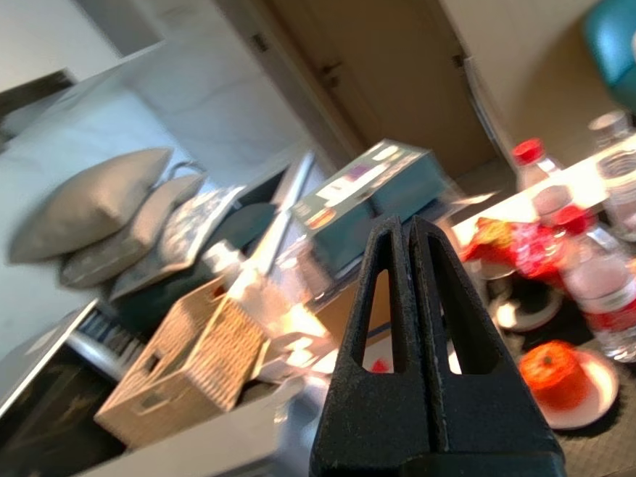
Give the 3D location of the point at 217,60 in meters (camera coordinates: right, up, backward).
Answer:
(-0.458, 0.828, -2.244)

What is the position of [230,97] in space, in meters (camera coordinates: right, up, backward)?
(-0.413, 0.675, -2.306)

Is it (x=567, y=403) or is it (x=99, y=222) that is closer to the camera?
(x=567, y=403)

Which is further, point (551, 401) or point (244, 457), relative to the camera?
point (551, 401)

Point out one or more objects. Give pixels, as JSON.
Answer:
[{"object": "teal box", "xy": [373, 195]}, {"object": "wicker basket", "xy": [191, 362]}]

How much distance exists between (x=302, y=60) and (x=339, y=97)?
0.889ft

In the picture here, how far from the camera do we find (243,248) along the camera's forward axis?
1513mm

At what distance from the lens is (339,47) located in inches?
98.33

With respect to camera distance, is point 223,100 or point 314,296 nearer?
point 314,296

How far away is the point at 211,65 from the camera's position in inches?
88.93

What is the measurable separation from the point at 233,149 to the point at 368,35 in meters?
0.925

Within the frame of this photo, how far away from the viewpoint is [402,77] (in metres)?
2.508

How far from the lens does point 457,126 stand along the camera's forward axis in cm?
257.3

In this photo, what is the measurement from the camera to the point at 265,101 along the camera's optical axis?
228.3cm

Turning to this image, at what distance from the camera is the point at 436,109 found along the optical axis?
2.550m

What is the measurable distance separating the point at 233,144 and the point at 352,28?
2.865ft

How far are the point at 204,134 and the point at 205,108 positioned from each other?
0.130 m

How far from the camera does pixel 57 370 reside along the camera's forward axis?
1048 millimetres
